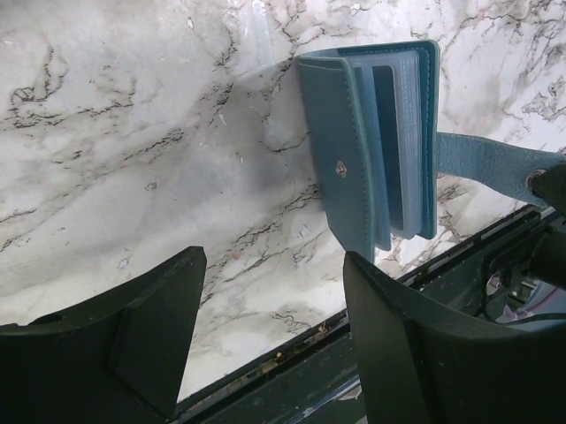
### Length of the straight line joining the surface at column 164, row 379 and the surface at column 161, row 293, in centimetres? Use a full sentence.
The segment joining the surface at column 164, row 379 and the surface at column 161, row 293 has a length of 3 centimetres.

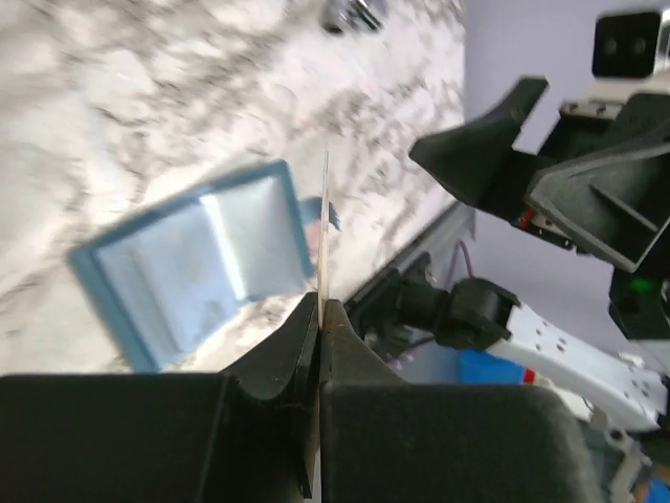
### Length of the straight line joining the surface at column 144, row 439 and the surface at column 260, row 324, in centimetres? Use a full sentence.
The segment joining the surface at column 144, row 439 and the surface at column 260, row 324 has a length of 34 centimetres.

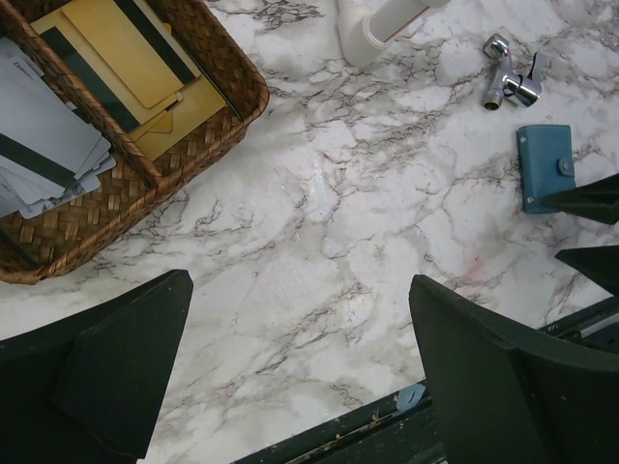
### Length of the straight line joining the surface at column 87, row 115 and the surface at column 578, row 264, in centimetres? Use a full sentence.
The segment joining the surface at column 87, row 115 and the surface at column 578, row 264 has a length of 51 centimetres.

